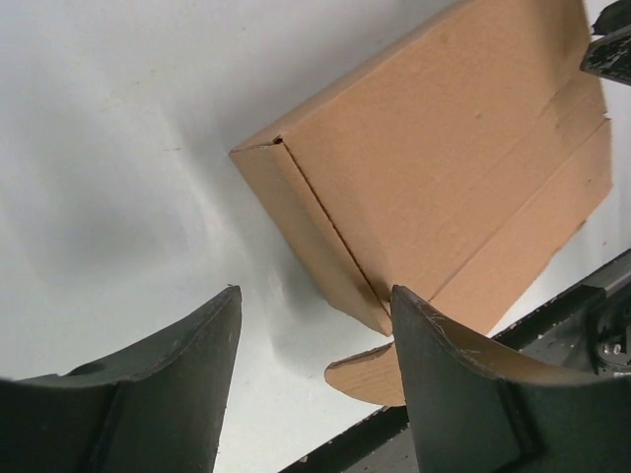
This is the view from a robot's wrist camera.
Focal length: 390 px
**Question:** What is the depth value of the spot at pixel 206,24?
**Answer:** It's roughly 15.3 cm from the lens.

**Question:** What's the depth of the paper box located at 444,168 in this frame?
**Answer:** About 15.8 cm.

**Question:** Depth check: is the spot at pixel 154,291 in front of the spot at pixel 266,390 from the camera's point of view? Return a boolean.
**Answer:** True

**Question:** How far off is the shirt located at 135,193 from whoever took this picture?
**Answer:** No shirt in view, so I can't say.

